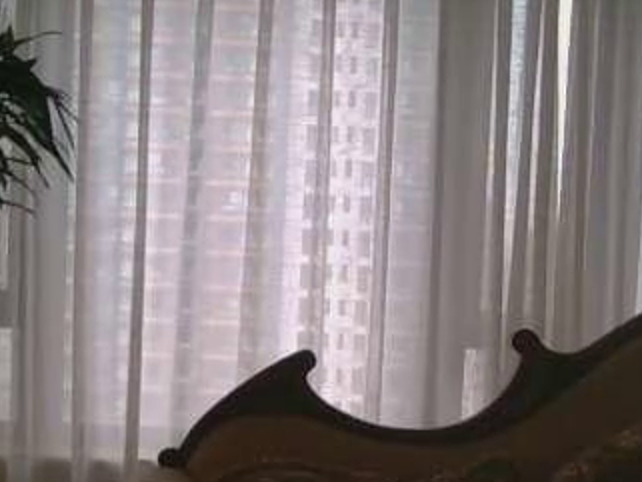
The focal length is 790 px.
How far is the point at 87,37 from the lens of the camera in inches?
100.46

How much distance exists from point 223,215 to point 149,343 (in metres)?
0.466

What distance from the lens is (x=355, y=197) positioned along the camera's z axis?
8.331 feet

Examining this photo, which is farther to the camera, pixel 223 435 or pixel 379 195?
pixel 379 195

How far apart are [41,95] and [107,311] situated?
0.821 m

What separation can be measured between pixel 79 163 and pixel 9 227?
0.308 meters

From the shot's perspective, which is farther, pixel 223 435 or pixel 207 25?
pixel 207 25

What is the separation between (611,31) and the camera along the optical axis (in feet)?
8.666

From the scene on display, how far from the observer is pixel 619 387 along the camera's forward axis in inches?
74.21

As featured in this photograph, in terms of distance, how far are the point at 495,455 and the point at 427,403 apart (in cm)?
73.2

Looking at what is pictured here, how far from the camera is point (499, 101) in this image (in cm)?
258.5

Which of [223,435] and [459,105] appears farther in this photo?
[459,105]

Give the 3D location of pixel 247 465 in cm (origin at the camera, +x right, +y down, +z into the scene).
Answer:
(-16.1, 48.6, 166.5)

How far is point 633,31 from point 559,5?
25.8 cm

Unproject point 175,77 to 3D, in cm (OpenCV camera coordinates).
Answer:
(-45.7, -50.4, 255.0)

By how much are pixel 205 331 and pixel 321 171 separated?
624 mm

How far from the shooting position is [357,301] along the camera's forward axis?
2511mm

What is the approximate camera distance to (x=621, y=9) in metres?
2.649

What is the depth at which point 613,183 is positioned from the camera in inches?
102.20

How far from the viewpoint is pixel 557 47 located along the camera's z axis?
8.606 ft

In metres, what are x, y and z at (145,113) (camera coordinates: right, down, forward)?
(-0.549, -0.391, 2.526)
